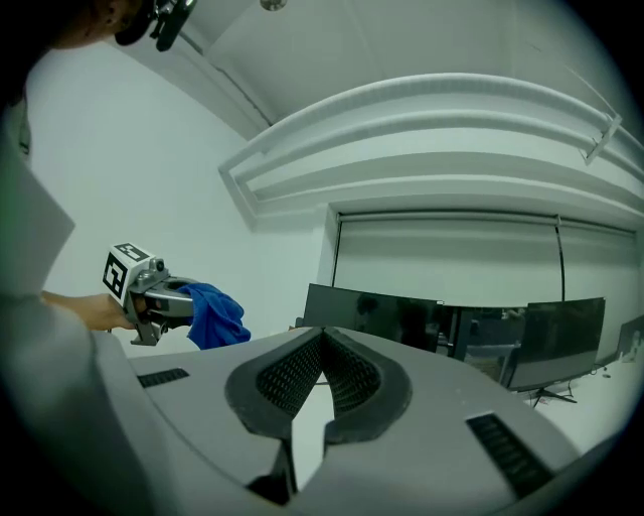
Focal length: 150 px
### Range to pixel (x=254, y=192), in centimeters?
146.1 cm.

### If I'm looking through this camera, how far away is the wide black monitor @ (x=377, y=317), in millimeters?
The wide black monitor @ (x=377, y=317) sits about 598 mm away.

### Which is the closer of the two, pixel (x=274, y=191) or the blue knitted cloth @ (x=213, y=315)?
The blue knitted cloth @ (x=213, y=315), I think.

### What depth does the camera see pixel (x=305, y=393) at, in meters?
Looks like 0.079 m.

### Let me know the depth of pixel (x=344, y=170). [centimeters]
Maybe 100.1 cm.

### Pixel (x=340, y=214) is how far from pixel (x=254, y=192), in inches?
Best guess: 37.6 in.

